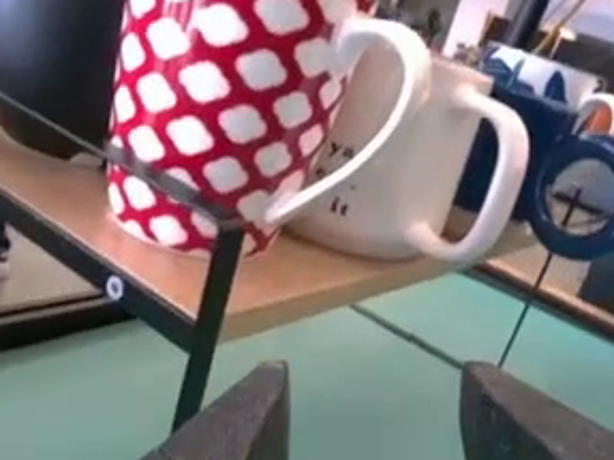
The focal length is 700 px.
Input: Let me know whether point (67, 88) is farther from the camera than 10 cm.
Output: yes
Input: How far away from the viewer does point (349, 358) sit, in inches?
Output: About 21.4 in from the camera.
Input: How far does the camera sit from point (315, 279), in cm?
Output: The depth is 25.9 cm.
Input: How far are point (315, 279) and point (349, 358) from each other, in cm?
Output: About 29.7 cm.
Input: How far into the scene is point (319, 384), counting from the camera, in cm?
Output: Roughly 49.3 cm from the viewpoint.
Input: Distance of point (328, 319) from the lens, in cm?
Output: Roughly 60.1 cm.
